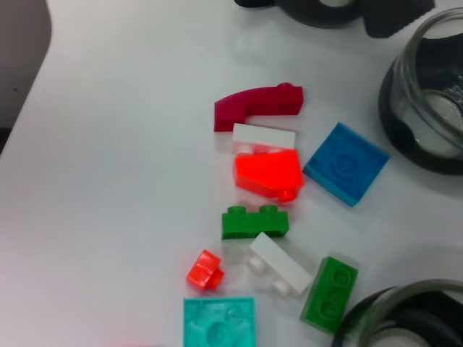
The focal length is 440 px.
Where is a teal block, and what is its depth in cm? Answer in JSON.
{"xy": [218, 325], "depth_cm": 19.3}
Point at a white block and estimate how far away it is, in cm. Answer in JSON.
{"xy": [279, 264], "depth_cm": 19.9}
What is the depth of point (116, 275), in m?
0.20
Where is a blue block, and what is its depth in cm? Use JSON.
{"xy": [346, 163], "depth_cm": 22.3}
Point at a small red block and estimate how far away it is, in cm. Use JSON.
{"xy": [205, 271], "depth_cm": 19.6}
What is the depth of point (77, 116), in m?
0.23
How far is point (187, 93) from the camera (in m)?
0.24
